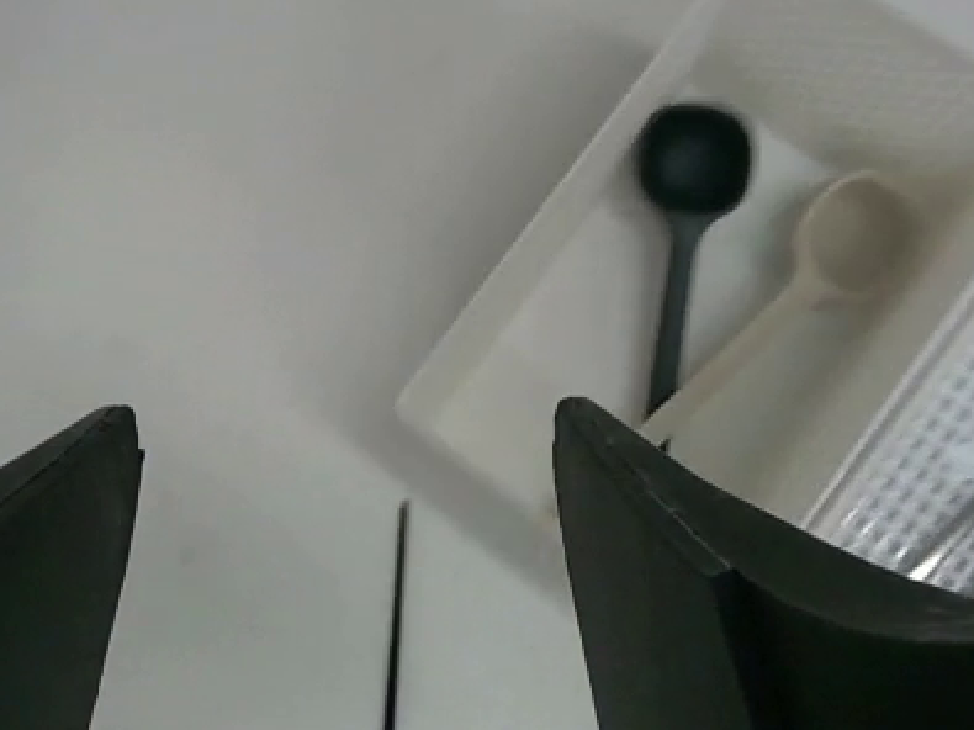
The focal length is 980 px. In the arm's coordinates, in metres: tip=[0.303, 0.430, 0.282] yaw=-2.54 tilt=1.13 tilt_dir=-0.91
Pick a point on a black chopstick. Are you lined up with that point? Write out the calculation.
Black chopstick: pixel (390, 689)
Where the gripper would land, going straight down: (453, 502)
Gap right in the image ~ -0.026 m
Gap up in the image ~ -0.072 m
Image right, in the arm's axes = (cos(yaw), sin(yaw)) = (cos(-2.54), sin(-2.54)) = (-0.824, -0.566)
Image up, in the arm's axes = (-sin(yaw), cos(yaw)) = (0.566, -0.824)
Move = gap right * image right + gap up * image up = -0.026 * (-0.824, -0.566) + (-0.072) * (0.566, -0.824) = (-0.019, 0.074) m
Target = tip + move = (0.303, 0.430) + (-0.019, 0.074) = (0.284, 0.504) m
Length of the move = sqrt((-0.019)**2 + 0.074**2) = 0.076 m
Lined up (within 0.02 m)? 0.076 >= 0.02, so no
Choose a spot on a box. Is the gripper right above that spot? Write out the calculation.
Box: pixel (573, 304)
Where the gripper would land, going straight down: (453, 502)
Gap right in the image ~ 0.052 m
Gap up in the image ~ 0.079 m
Image right, in the arm's axes = (cos(yaw), sin(yaw)) = (cos(-2.54), sin(-2.54)) = (-0.824, -0.566)
Image up, in the arm's axes = (-sin(yaw), cos(yaw)) = (0.566, -0.824)
Move = gap right * image right + gap up * image up = 0.052 * (-0.824, -0.566) + 0.079 * (0.566, -0.824) = (0.002, -0.095) m
Target = tip + move = (0.303, 0.430) + (0.002, -0.095) = (0.305, 0.335) m
Length of the move = sqrt(0.002**2 + (-0.095)**2) = 0.095 m
Lined up (within 0.02 m)? 0.095 >= 0.02, so no
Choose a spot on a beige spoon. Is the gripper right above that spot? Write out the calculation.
Beige spoon: pixel (819, 262)
Where the gripper would land, going straight down: (453, 502)
Gap right in the image ~ 0.149 m
Gap up in the image ~ 0.090 m
Image right, in the arm's axes = (cos(yaw), sin(yaw)) = (cos(-2.54), sin(-2.54)) = (-0.824, -0.566)
Image up, in the arm's axes = (-sin(yaw), cos(yaw)) = (0.566, -0.824)
Move = gap right * image right + gap up * image up = 0.149 * (-0.824, -0.566) + 0.090 * (0.566, -0.824) = (-0.072, -0.158) m
Target = tip + move = (0.303, 0.430) + (-0.072, -0.158) = (0.231, 0.272) m
Length of the move = sqrt((-0.072)**2 + (-0.158)**2) = 0.174 m
Lined up (within 0.02 m)? 0.174 >= 0.02, so no
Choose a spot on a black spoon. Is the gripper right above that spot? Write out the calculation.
Black spoon: pixel (684, 193)
Where the gripper would land, going straight down: (453, 502)
Gap right in the image ~ 0.095 m
Gap up in the image ~ 0.113 m
Image right, in the arm's axes = (cos(yaw), sin(yaw)) = (cos(-2.54), sin(-2.54)) = (-0.824, -0.566)
Image up, in the arm's axes = (-sin(yaw), cos(yaw)) = (0.566, -0.824)
Move = gap right * image right + gap up * image up = 0.095 * (-0.824, -0.566) + 0.113 * (0.566, -0.824) = (-0.014, -0.147) m
Target = tip + move = (0.303, 0.430) + (-0.014, -0.147) = (0.289, 0.283) m
Length of the move = sqrt((-0.014)**2 + (-0.147)**2) = 0.148 m
Lined up (within 0.02 m)? 0.148 >= 0.02, so no
